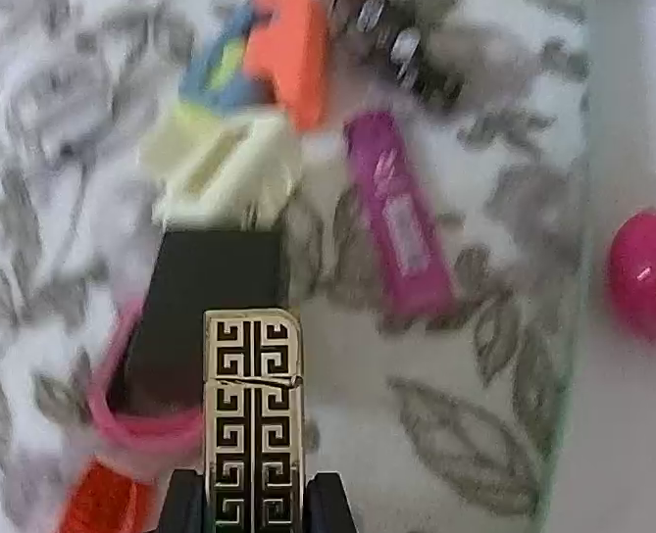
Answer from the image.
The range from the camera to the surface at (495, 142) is 22 cm.
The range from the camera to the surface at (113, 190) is 25 cm.
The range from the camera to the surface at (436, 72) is 21 cm.
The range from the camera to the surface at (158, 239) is 23 cm.
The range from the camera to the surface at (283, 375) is 12 cm.
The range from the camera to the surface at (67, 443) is 20 cm.
